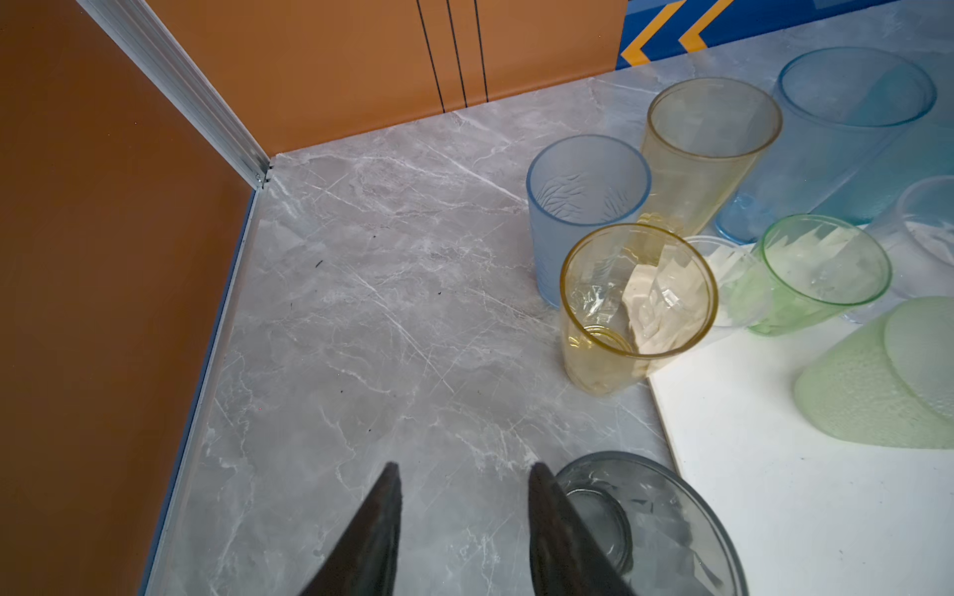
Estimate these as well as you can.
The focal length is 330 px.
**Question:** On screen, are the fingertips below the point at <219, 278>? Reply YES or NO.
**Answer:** YES

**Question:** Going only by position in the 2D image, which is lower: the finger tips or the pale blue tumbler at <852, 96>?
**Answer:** the finger tips

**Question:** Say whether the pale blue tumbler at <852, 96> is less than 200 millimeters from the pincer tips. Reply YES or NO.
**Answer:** NO

